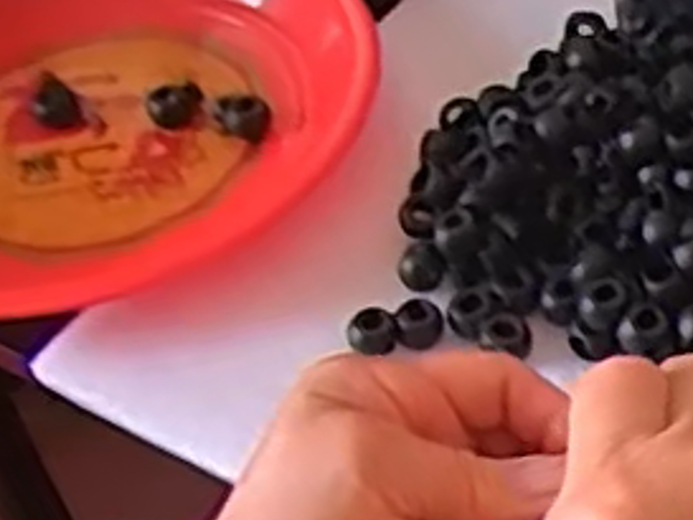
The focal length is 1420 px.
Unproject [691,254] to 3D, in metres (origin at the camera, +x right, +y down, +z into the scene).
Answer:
(0.114, -0.002, 0.465)

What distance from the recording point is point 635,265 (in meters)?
0.478

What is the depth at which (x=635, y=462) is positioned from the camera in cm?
31.4

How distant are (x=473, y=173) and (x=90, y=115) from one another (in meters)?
0.171

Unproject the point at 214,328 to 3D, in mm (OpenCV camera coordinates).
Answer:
(-45, 24, 505)

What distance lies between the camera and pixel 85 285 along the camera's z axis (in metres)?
0.501

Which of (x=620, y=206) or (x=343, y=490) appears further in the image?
(x=620, y=206)

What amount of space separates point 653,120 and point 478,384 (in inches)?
5.33

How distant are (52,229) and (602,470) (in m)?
0.291

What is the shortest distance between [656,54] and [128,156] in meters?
0.203

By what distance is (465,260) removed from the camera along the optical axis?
492mm

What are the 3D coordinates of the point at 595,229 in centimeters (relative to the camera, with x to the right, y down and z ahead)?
(8.5, -1.1, 48.7)

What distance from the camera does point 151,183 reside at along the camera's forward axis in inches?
21.79

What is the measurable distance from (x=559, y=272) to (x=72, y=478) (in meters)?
0.459

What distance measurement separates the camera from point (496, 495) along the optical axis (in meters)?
0.376

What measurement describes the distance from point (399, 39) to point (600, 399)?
11.45 inches

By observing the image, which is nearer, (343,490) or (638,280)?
(343,490)

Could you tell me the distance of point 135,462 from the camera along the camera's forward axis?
842mm

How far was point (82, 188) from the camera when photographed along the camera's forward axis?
55.9 centimetres

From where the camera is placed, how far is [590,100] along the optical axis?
49.9 cm
